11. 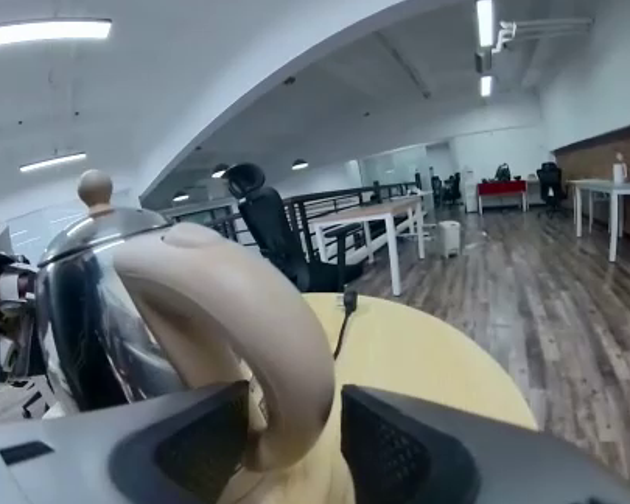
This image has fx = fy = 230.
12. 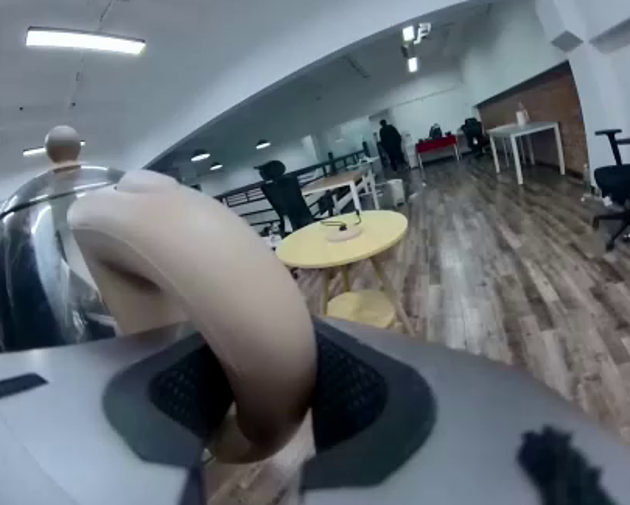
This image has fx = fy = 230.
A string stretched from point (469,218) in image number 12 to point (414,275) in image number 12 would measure 1.234 metres.
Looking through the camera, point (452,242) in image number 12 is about 2.160 metres away.
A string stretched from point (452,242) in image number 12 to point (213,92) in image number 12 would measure 3.556 metres.
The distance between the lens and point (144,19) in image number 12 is 1.531 metres.
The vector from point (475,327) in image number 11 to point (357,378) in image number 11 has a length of 1.496 metres.
